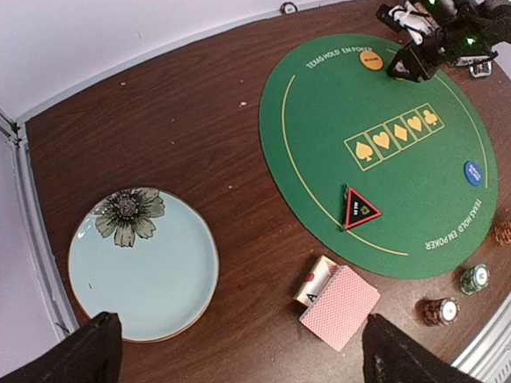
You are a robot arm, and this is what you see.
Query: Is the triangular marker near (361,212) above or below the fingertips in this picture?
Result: Above
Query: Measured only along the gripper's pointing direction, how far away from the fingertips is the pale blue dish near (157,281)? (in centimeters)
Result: 20.1cm
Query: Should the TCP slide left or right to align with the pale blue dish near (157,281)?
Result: Left
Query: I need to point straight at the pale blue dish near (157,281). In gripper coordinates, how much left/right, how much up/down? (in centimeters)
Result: Left 10.2cm, down 17.1cm
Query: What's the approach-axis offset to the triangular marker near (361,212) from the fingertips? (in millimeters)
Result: 272mm
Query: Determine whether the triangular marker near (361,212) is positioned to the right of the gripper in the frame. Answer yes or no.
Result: Yes
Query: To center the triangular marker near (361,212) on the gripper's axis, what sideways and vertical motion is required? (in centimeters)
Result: Right 16.9cm, down 11.1cm
